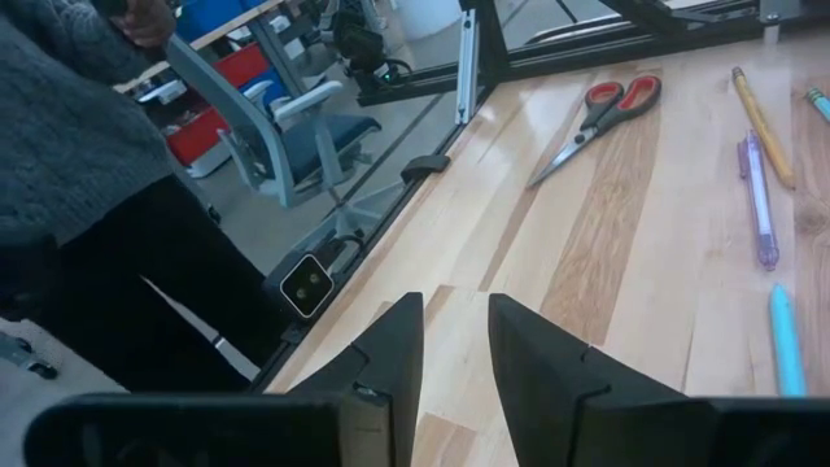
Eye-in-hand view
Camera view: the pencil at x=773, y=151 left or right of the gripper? Right.
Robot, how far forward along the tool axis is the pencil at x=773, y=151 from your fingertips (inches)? 8.5 in.
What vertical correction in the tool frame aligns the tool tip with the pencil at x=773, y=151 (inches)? Up: 0.2 in.
